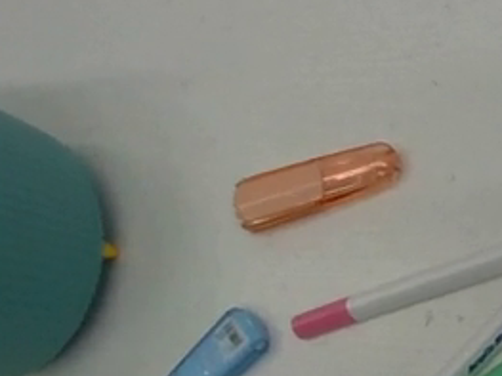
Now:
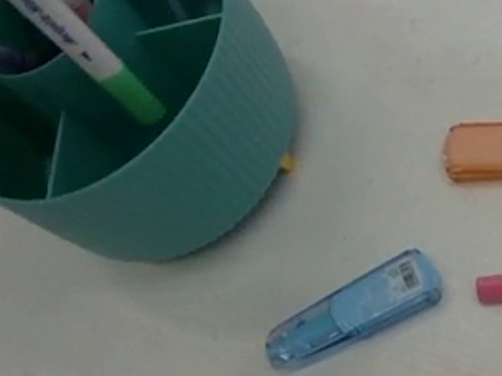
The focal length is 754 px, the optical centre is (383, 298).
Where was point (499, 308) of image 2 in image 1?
[318, 339]
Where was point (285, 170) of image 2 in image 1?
[110, 259]
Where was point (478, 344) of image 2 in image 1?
out of view
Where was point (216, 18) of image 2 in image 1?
out of view
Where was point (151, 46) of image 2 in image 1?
out of view
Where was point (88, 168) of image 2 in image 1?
out of view
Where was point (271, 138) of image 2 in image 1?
[79, 244]
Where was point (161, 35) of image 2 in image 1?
out of view
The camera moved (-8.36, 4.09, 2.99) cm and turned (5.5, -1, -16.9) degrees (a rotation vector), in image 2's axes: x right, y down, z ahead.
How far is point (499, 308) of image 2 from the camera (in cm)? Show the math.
In image 1: (318, 339)
Lens distortion: small
Without the rotation = (318, 339) rotated by (-5.5, 1, 16.9) degrees = (311, 392)
Shift in x = 311 − 499 = -188 px
Pixels from centre = 311 − 383 = -72 px
Depth = (focal length × move right − pixels from centre × move ahead) / shift = (754 × (-8.36) − (-72) × 2.99) / (-188) = (-6303.44 − (-215.28)) / (-188) = -6088.16 / (-188) = 32.4 cm
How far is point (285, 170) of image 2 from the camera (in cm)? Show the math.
In image 1: (110, 259)
Lens distortion: small
Without the rotation = (110, 259) rotated by (-5.5, 1, 16.9) degrees = (138, 255)
Shift in x = 138 − 285 = -147 px
Pixels from centre = 138 − 383 = -245 px
Depth = (focal length × move right − pixels from centre × move ahead) / shift = (754 × (-8.36) − (-245) × 2.99) / (-147) = (-6303.44 − (-732.55)) / (-147) = -5570.89 / (-147) = 37.9 cm
